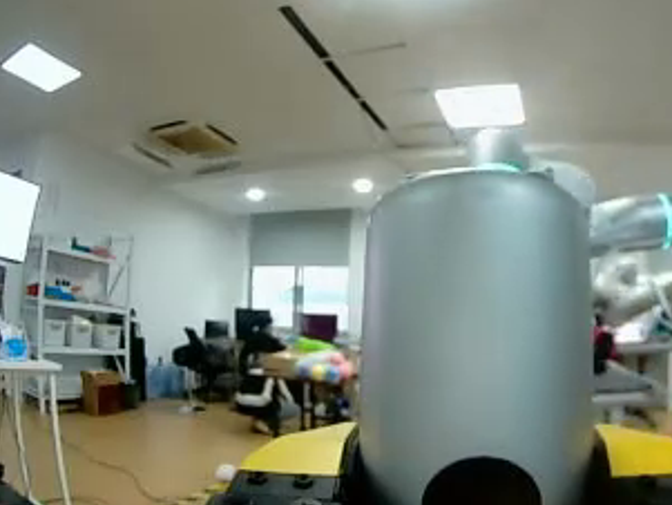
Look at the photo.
what is distance of the probe located at 474,320 to the camera
Answer:
0.08 meters
which one closer to camera, the surface at 577,253 or the surface at 190,340?
Answer:
the surface at 577,253
Given the surface at 121,166 and the surface at 271,235, return the one closer to the camera.
Answer:
the surface at 121,166
